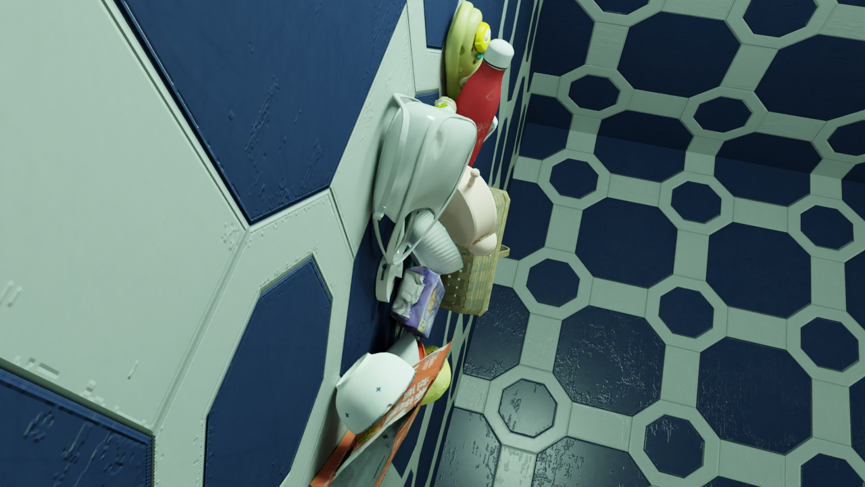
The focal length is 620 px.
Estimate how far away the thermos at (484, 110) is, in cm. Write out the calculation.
Edges: (512, 48), (468, 164)
Real span across the line of sight ≈ 20.9 cm
Apparent span = √((512 − 468)² + (164 − 48)²) = 124 px
Depth = focal length × real span / apparent span = 620 × 20.9 / 124 = 104.5 cm
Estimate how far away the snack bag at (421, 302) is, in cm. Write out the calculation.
Edges: (429, 269), (406, 329)
Real span across the line of sight ≈ 10.6 cm
Apparent span = √((429 − 406)² + (329 − 269)²) = 64 px
Depth = focal length × real span / apparent span = 620 × 10.6 / 64 = 102.7 cm
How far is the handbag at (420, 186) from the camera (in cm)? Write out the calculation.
Edges: (435, 106), (393, 264)
Real span across the line of sight ≈ 21.9 cm
Apparent span = √((435 − 393)² + (264 − 106)²) = 163 px
Depth = focal length × real span / apparent span = 620 × 21.9 / 163 = 83.3 cm
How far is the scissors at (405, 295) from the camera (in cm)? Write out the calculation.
Edges: (415, 271), (402, 326)
Real span across the line of sight ≈ 9.9 cm
Apparent span = √((415 − 402)² + (326 − 271)²) = 57 px
Depth = focal length × real span / apparent span = 620 × 9.9 / 57 = 107.7 cm
